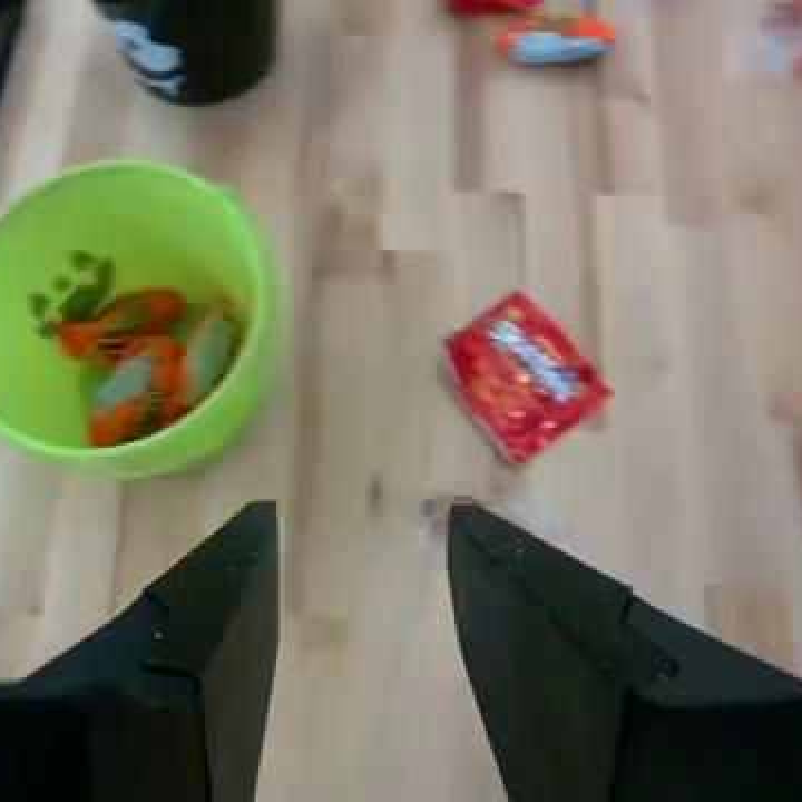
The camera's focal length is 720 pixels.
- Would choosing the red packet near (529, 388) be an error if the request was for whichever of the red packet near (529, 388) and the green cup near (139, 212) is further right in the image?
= no
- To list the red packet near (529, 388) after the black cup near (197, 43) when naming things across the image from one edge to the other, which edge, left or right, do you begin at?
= left
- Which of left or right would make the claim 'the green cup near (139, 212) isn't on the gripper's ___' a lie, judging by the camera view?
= left
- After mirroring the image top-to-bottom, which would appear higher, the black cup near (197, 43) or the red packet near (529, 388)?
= the red packet
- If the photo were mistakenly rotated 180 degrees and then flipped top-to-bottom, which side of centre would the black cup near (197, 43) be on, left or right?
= right
